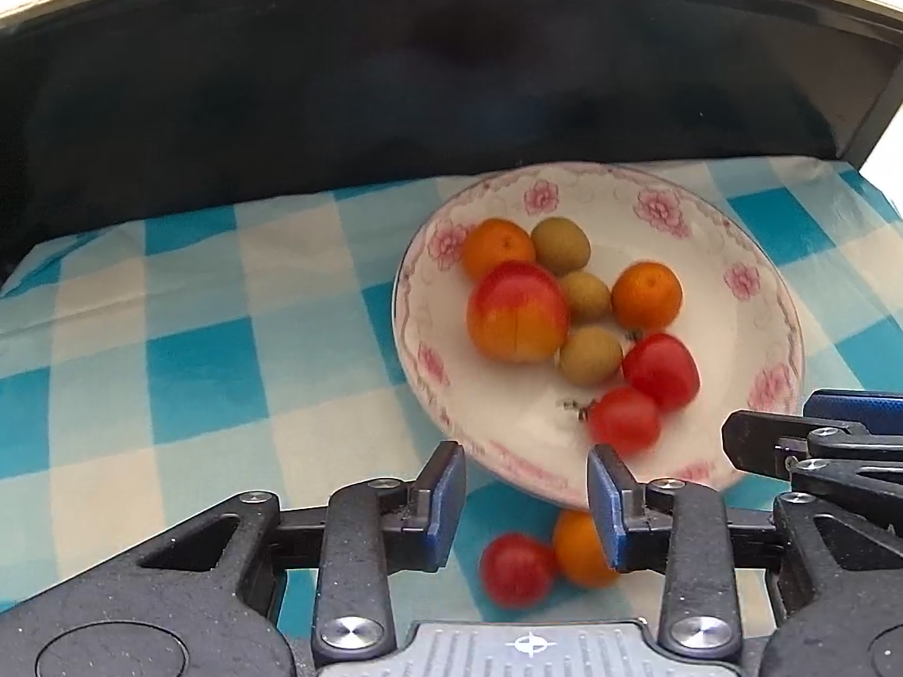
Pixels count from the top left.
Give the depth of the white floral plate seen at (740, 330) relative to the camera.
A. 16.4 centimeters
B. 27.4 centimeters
B
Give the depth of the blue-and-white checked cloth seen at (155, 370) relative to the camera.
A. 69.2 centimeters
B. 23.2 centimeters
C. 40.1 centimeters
B
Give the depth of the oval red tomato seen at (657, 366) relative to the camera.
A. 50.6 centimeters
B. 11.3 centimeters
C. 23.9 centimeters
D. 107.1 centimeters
C
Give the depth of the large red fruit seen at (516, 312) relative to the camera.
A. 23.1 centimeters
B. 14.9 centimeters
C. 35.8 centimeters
A
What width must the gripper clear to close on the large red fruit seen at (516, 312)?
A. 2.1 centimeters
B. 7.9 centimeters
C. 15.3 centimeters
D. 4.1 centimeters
D
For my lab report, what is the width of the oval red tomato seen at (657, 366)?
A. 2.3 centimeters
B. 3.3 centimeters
B
